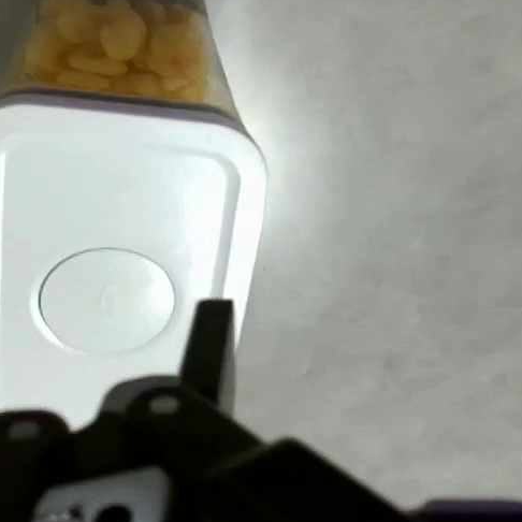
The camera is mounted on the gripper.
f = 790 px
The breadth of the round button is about 0.049 m.
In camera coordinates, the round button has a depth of 0.295 m.
